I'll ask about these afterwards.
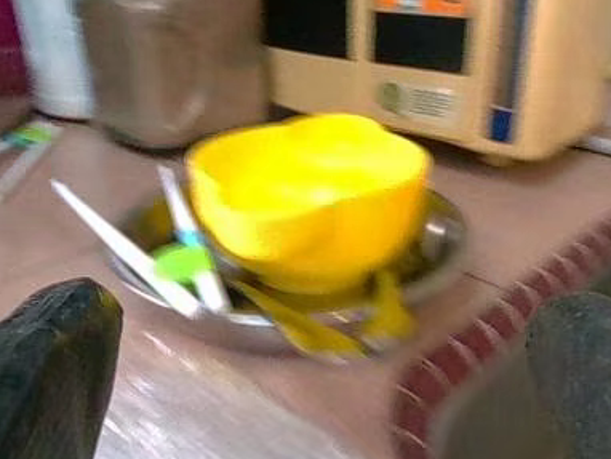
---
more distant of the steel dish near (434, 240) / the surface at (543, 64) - the surface at (543, 64)
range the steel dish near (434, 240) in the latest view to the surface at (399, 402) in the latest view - 0.084m
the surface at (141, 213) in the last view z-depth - 0.307m
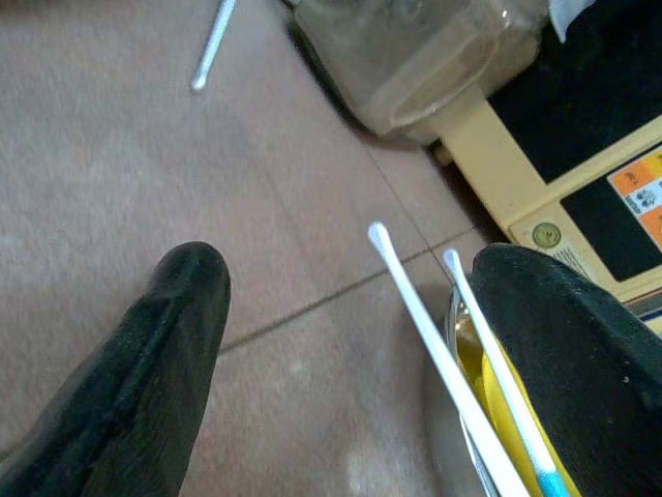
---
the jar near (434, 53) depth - 0.224m
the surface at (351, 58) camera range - 0.246m
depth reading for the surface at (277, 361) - 0.132m
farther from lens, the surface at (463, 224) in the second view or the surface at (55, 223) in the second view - the surface at (463, 224) in the second view
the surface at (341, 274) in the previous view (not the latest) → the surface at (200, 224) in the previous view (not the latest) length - 0.064m
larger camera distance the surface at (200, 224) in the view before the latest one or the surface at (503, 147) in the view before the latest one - the surface at (503, 147) in the view before the latest one
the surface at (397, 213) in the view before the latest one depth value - 0.264m
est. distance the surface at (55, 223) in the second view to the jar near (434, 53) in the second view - 0.197m
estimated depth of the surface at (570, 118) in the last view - 0.281m
